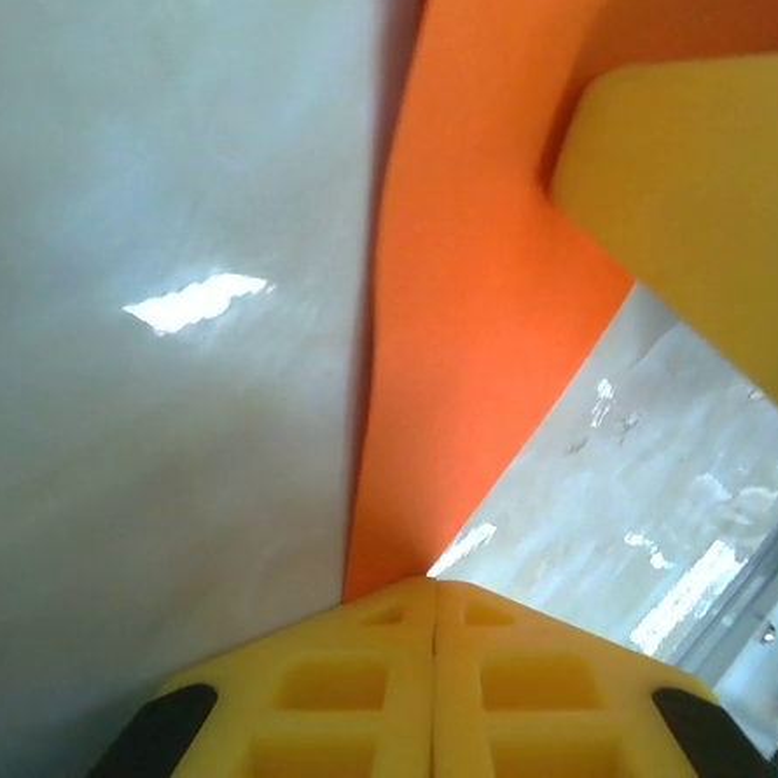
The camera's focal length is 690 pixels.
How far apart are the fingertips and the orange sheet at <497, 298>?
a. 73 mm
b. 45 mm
b
